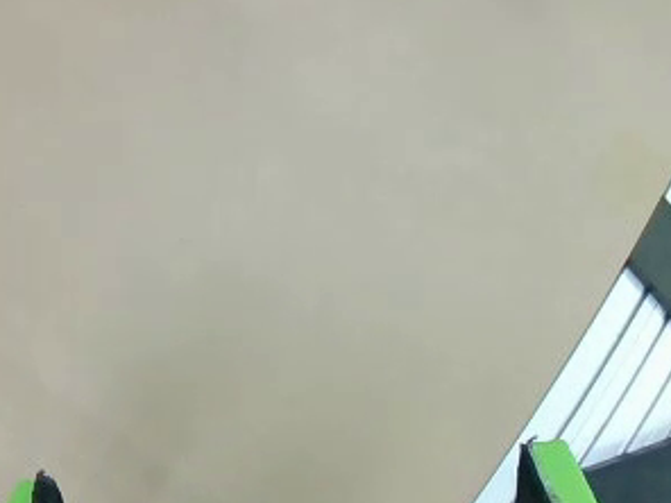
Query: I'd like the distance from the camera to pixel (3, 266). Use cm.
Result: 42.9 cm
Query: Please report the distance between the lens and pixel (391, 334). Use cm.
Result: 46.2 cm
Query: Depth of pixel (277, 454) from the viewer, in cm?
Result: 45.0 cm
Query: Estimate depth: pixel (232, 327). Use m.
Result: 0.448 m
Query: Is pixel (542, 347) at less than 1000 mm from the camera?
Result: Yes
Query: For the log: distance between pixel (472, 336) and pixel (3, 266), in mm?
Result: 269 mm
